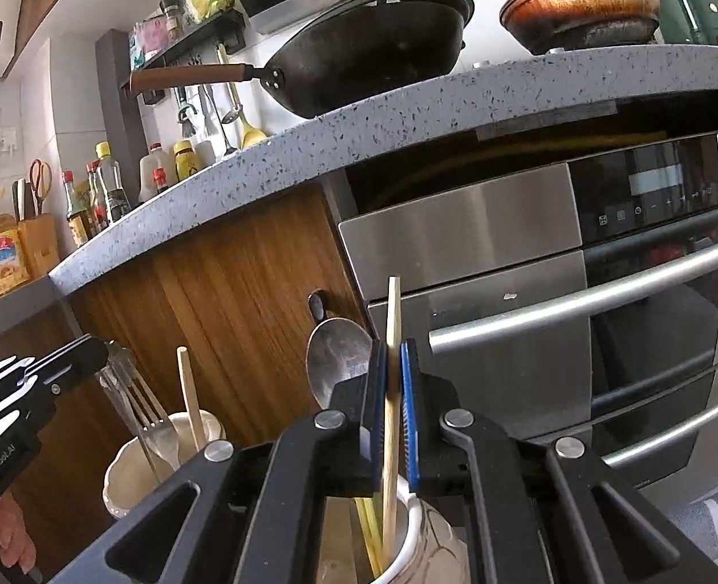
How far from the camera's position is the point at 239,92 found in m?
0.787

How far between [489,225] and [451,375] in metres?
0.148

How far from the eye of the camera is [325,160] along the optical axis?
0.245 metres

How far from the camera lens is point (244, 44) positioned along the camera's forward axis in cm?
73.6

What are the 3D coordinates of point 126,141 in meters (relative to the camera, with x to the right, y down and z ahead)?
(-0.707, -0.424, 0.807)

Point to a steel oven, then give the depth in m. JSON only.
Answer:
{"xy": [623, 291], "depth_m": 0.220}

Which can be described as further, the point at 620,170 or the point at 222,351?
the point at 222,351

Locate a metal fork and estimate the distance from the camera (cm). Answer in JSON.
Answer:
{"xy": [135, 398], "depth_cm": 17.3}

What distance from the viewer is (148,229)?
299 mm

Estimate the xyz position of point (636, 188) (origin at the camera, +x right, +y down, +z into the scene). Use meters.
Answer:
(0.241, -0.087, 0.226)

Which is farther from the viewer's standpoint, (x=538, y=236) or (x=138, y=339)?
(x=138, y=339)

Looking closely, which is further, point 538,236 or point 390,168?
point 390,168

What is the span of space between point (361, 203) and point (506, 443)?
0.871 feet

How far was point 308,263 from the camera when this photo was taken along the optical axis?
0.309 meters

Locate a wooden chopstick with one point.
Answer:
(393, 314)

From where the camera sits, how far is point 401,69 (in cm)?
41.3

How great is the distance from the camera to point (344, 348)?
0.159m

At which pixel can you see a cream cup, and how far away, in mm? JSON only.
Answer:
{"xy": [423, 538], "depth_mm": 109}

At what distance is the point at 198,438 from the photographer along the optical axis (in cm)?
14.3

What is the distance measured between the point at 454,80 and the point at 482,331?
187 mm

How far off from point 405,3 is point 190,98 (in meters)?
0.698
